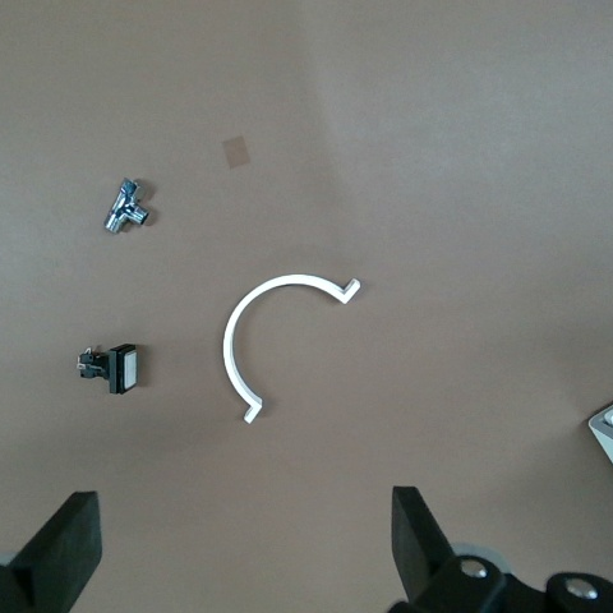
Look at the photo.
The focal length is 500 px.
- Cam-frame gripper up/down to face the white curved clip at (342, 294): Up.
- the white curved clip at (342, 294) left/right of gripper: Right.
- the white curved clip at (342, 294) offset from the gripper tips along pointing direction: 37 cm.
